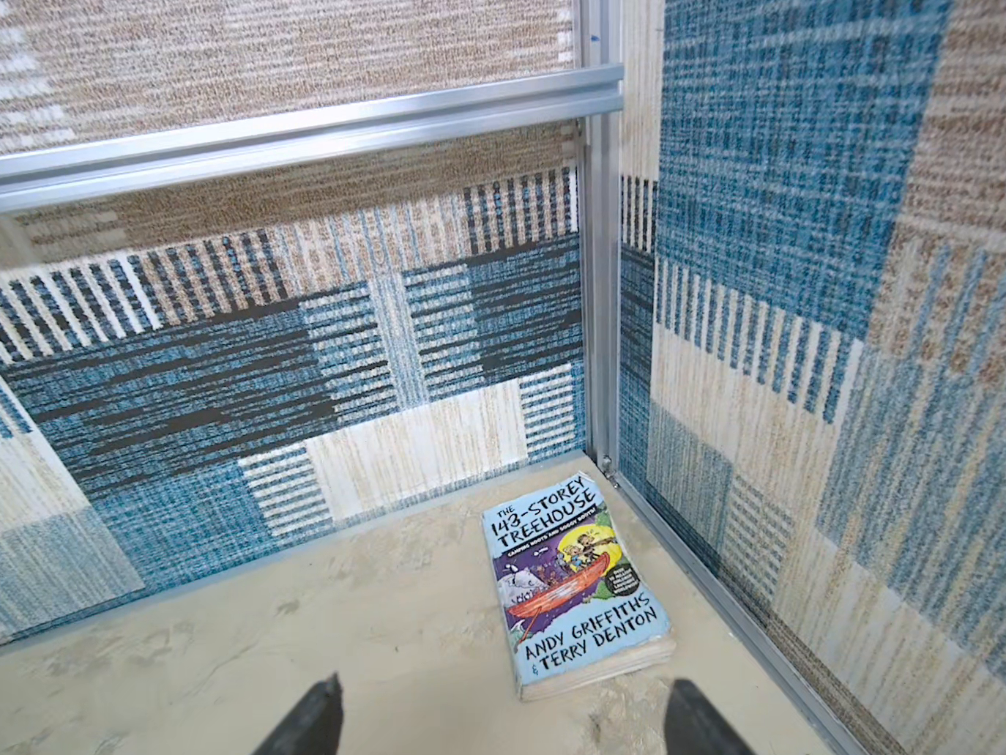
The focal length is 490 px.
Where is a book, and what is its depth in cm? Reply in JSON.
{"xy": [586, 617], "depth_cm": 41.8}
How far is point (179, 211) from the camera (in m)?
0.414
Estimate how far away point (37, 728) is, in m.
0.427
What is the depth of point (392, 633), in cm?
45.8
